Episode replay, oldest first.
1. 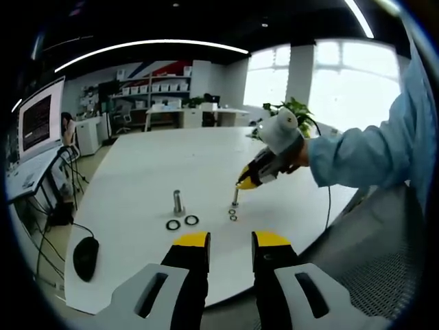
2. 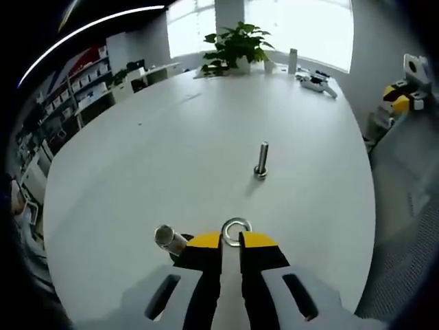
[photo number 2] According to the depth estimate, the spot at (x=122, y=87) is 183.9 cm from the camera.
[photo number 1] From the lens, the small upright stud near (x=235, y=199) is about 39.1 cm away.
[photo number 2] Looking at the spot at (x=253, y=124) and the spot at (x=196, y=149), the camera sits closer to the spot at (x=196, y=149).
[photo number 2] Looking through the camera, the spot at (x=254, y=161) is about 23.8 cm away.
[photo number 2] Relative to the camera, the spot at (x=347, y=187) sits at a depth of 18.5 cm.
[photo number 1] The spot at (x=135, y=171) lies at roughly 49.6 cm from the camera.
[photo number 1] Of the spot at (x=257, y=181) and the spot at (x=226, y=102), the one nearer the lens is the spot at (x=257, y=181).
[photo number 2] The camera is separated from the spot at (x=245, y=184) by 20.6 cm.
